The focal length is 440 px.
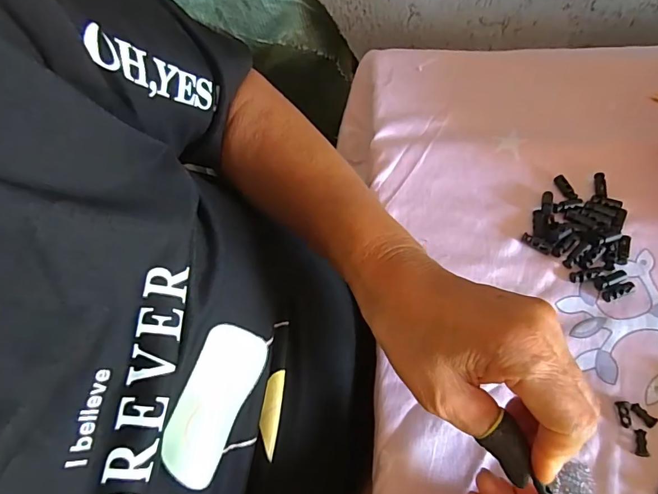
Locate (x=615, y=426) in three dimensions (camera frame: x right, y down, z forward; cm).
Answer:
(19.2, 12.1, 26.9)

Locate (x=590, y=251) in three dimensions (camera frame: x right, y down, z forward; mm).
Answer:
(207, 3, 325)

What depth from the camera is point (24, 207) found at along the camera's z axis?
0.17 meters

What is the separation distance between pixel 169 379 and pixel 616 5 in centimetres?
79.8

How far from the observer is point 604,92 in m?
0.41

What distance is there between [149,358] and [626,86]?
0.48 metres

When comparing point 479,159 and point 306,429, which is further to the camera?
point 479,159

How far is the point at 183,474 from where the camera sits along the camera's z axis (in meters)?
0.21

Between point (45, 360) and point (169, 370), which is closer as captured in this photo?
point (45, 360)

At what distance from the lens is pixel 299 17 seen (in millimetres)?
565

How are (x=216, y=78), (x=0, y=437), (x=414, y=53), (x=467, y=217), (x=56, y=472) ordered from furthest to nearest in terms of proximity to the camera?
(x=414, y=53)
(x=467, y=217)
(x=216, y=78)
(x=56, y=472)
(x=0, y=437)

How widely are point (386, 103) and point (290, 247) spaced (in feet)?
0.67

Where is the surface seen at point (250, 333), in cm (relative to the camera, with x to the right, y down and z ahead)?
(-4.3, 4.9, 24.7)

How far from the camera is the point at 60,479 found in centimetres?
17.4

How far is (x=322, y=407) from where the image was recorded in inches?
10.84

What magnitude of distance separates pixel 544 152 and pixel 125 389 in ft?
1.21

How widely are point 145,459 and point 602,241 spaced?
33.6cm

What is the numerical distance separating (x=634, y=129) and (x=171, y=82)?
400 millimetres

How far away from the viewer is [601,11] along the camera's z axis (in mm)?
652

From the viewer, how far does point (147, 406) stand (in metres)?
0.19

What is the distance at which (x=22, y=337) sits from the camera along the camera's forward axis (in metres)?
0.16

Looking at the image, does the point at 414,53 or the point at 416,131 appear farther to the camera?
the point at 414,53

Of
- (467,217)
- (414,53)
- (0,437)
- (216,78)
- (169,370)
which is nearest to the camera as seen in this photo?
(0,437)
